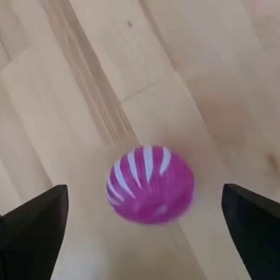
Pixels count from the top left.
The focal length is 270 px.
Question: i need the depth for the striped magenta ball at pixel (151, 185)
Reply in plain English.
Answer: The picture puts the striped magenta ball at pixel (151, 185) at a depth of 143 mm.

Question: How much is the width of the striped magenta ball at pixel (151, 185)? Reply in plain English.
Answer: Width-wise, the striped magenta ball at pixel (151, 185) comes in at 51 mm.

